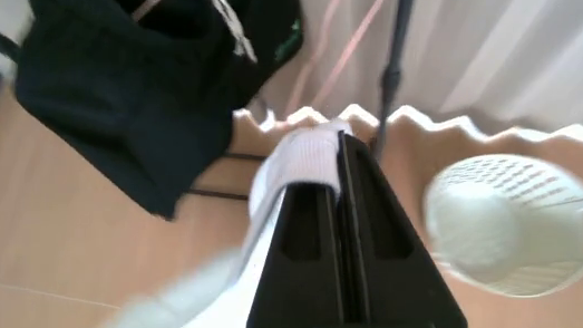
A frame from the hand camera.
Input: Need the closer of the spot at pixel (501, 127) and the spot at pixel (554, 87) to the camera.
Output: the spot at pixel (554, 87)
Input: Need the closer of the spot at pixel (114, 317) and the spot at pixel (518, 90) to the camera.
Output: the spot at pixel (518, 90)
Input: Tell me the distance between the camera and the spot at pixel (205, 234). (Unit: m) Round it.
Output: 1.4 meters
